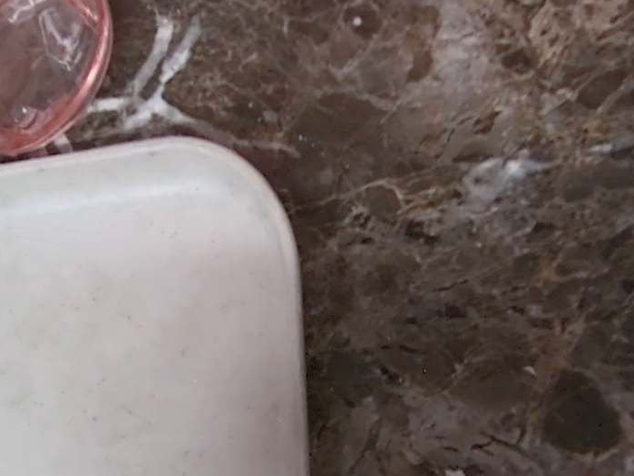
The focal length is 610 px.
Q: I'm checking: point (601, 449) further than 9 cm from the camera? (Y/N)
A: Y
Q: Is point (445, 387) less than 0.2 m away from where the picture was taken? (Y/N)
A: Y
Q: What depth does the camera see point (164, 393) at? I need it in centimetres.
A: 15.4 cm
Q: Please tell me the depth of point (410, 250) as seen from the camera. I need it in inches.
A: 6.0 in
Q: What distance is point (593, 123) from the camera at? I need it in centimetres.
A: 15.0 cm
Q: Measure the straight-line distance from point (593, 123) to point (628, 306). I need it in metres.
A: 0.041 m
